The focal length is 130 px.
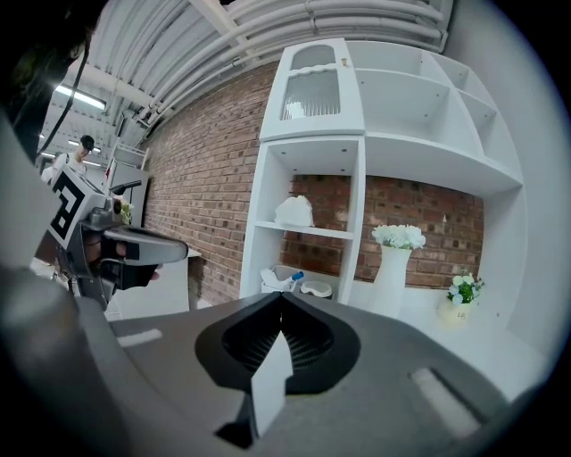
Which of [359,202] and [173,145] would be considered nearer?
[359,202]

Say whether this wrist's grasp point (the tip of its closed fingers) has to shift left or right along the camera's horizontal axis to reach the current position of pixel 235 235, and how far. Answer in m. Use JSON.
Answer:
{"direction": "left", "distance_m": 0.280}

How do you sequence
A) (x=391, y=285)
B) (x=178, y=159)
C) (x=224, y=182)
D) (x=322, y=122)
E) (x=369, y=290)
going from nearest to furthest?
(x=391, y=285) → (x=322, y=122) → (x=369, y=290) → (x=224, y=182) → (x=178, y=159)

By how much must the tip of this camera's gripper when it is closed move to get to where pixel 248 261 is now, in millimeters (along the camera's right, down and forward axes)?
(-96, 47, 260)

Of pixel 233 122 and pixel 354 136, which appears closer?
pixel 354 136

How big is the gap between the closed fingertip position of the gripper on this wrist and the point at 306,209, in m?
0.226

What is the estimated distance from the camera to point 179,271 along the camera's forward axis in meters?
0.689

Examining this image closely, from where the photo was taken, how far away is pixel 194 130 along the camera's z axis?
1.040 metres

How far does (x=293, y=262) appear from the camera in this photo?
63.3 cm

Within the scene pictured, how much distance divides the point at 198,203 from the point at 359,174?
3.414 feet

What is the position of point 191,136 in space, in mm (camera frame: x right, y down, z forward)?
(-943, -914, 1046)

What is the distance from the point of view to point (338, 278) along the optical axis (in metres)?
0.487

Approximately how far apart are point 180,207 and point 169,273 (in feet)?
2.080

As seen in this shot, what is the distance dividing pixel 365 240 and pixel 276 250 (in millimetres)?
379

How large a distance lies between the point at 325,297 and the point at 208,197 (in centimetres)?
93.3

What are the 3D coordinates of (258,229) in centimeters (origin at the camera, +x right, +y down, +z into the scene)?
(-7.6, 1.0, 38.3)

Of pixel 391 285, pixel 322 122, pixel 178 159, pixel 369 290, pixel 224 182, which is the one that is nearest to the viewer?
pixel 391 285

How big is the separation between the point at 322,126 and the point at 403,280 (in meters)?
0.436

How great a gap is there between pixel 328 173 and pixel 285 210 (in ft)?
1.002

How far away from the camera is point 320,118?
29.4cm

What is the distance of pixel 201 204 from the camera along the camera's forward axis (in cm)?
89.5

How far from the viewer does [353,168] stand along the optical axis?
0.391 metres

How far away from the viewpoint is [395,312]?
0.244 m

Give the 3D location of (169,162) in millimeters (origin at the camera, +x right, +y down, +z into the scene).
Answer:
(-1344, -750, 1189)

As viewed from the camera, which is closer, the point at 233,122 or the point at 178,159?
the point at 233,122

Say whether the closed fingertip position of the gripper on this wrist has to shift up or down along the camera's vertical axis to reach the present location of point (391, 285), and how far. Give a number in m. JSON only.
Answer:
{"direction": "down", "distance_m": 0.090}

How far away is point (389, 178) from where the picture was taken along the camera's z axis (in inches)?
19.26
